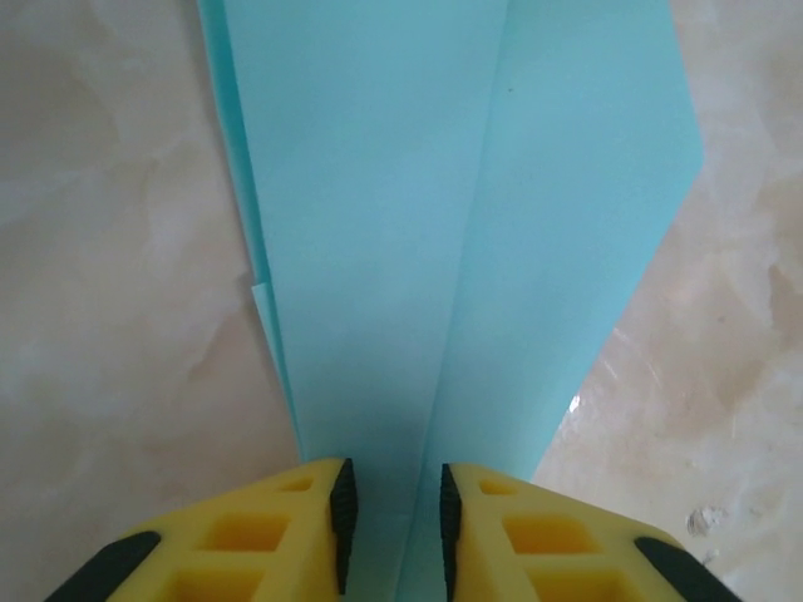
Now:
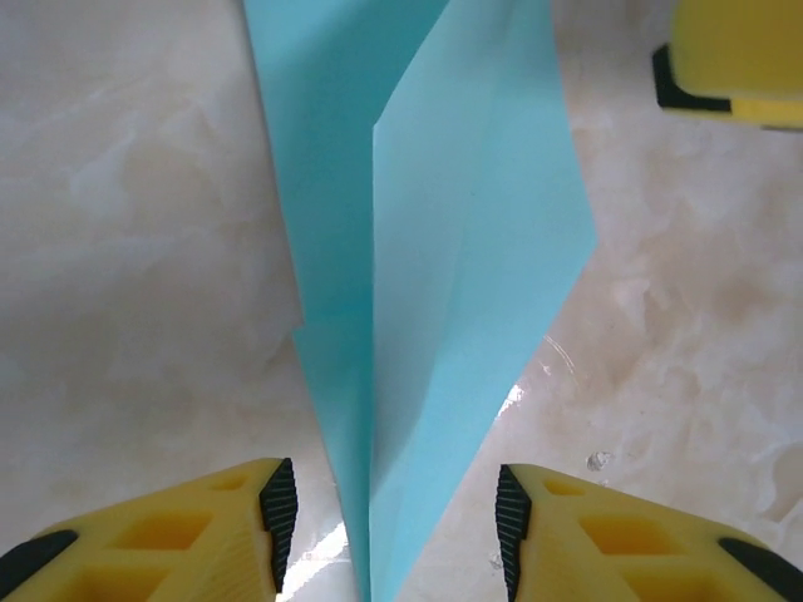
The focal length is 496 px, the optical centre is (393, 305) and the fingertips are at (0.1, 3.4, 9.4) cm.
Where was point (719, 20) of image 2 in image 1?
out of view
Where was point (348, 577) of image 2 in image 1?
out of view
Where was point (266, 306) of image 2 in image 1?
[186, 288]
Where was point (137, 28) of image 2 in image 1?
out of view
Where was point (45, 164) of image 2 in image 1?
out of view
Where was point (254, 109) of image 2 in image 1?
out of view
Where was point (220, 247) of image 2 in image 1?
[114, 199]
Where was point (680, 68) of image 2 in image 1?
out of view
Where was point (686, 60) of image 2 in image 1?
out of view
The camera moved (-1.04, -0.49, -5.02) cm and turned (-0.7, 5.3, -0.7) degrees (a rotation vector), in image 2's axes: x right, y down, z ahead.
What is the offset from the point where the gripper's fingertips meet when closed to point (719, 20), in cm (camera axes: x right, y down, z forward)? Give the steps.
Match in image 1: out of view, so can't triangulate
Depth ≈ 7.5 cm
Right of the camera = (x − centre x) × depth / focal length = (719 − 393) × 7.5 / 496 = 4.9 cm
Down from the camera = (y − centre y) × depth / focal length = (20 − 305) × 7.5 / 496 = -4.3 cm
From the fingertips = (right, down, depth) − fingertips = (4.9, -4.3, 7.5) − (0.1, 3.4, 9.4) = (4.8, -7.7, -1.9) cm
Between the fingers? no
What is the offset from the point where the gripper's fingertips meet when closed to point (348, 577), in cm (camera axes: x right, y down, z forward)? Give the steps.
Match in image 1: out of view, so can't triangulate
Depth ≈ 14.4 cm
Right of the camera = (x − centre x) × depth / focal length = (348 − 393) × 14.4 / 496 = -1.3 cm
Down from the camera = (y − centre y) × depth / focal length = (577 − 305) × 14.4 / 496 = 7.9 cm
From the fingertips = (right, down, depth) − fingertips = (-1.3, 7.9, 14.4) − (0.1, 3.4, 9.4) = (-1.4, 4.5, 5.0) cm
Between the fingers? no
